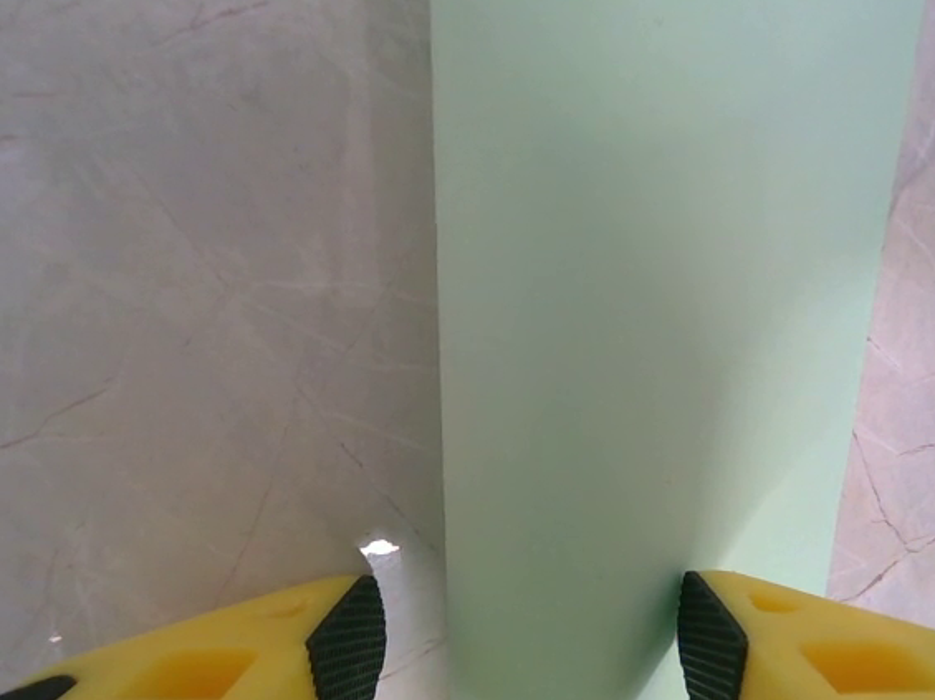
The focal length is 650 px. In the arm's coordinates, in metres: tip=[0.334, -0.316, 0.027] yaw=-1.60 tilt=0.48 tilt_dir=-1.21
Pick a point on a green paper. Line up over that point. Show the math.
Green paper: at (671, 133)
Spot straight below the gripper: (510, 584)
Offset right in the picture ≈ 0.024 m
Offset up in the picture ≈ 0.064 m
Picture right, in the arm's axes = (cos(yaw), sin(yaw)) = (cos(-1.60), sin(-1.60)) = (-0.029, -1.000)
Picture up, in the arm's axes = (-sin(yaw), cos(yaw)) = (1.000, -0.029)
Move = offset right × picture right + offset up × picture up = 0.024 × (-0.029, -1.000) + 0.064 × (1.000, -0.029) = (0.063, -0.026) m
Goal = tip + move = (0.334, -0.316) + (0.063, -0.026) = (0.397, -0.342) m
Length of the move = √(0.063² + (-0.026)²) = 0.068 m
Lined up before the move (within 0.02 m)? 0.068 ≥ 0.02, so no
